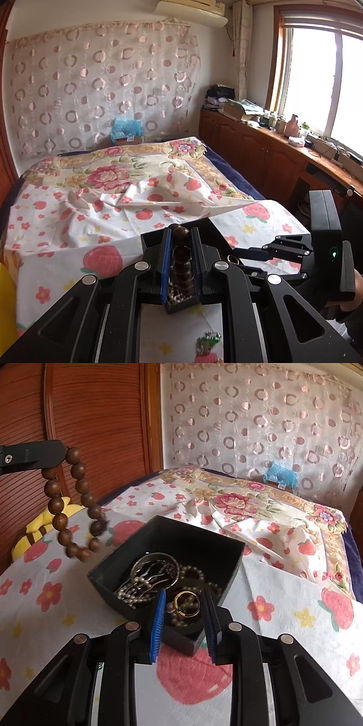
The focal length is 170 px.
| the hair comb at x=153, y=571 z-depth | 21.8 centimeters. |
| depth reading for the black box at x=173, y=536 | 23.3 centimeters. |
| estimated depth of the point at x=143, y=657 | 6.5 centimeters. |
| deeper object, the point at x=177, y=423 vs the point at x=276, y=431 | The point at x=177, y=423. |
| measured distance the black box at x=173, y=536 to the point at x=276, y=431 | 186.2 centimeters. |
| the point at x=315, y=572 distance from lens | 45.1 centimeters. |
| camera range to the point at x=59, y=430 | 53.9 centimeters. |
